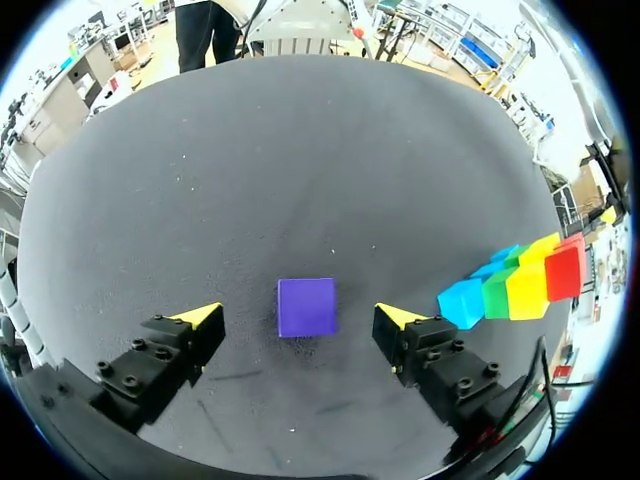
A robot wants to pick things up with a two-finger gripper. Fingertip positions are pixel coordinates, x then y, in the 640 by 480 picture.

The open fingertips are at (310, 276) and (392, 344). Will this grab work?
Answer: No

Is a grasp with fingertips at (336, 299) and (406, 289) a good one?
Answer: No

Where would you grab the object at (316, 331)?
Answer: [[261, 306], [344, 304]]

